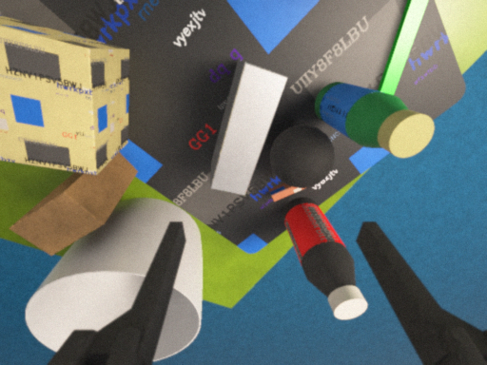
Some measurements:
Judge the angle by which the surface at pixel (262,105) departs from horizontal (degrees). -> 0
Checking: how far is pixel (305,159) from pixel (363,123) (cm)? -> 5.7
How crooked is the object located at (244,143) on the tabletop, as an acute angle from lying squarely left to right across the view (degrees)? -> 73
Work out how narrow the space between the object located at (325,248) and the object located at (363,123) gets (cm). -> 10.3
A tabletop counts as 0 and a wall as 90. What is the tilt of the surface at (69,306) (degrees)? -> 89
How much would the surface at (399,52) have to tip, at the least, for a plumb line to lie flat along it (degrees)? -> 89
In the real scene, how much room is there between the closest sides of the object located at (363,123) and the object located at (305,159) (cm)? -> 0.9
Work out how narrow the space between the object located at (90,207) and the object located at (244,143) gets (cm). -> 8.6
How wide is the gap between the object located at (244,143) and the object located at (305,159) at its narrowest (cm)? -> 2.0
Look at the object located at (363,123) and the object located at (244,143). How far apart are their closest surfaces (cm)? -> 5.7
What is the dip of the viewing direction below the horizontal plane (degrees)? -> 60
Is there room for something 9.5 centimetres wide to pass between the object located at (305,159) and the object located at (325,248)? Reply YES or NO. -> NO
